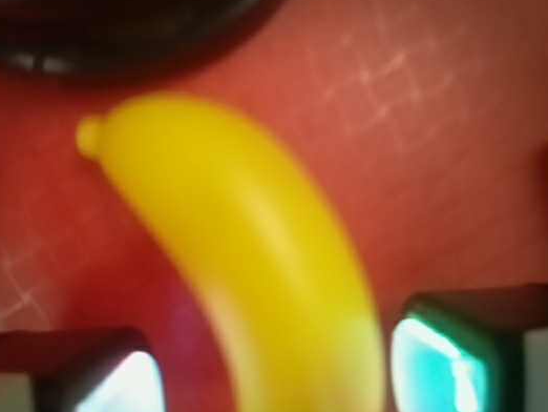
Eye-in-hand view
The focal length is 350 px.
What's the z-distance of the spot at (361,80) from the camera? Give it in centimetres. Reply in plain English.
I'd say 7.2 centimeters.
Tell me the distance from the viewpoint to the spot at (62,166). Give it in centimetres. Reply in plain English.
6.6 centimeters from the camera.
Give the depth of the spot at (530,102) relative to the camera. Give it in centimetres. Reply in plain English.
7.5 centimeters.
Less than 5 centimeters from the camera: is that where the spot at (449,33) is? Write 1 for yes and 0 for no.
0
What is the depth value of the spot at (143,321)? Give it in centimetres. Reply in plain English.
Somewhere near 6.8 centimeters.
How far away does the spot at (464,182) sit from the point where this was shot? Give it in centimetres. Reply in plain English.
It's roughly 7.3 centimeters from the lens.
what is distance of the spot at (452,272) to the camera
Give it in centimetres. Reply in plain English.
Around 7.3 centimeters.
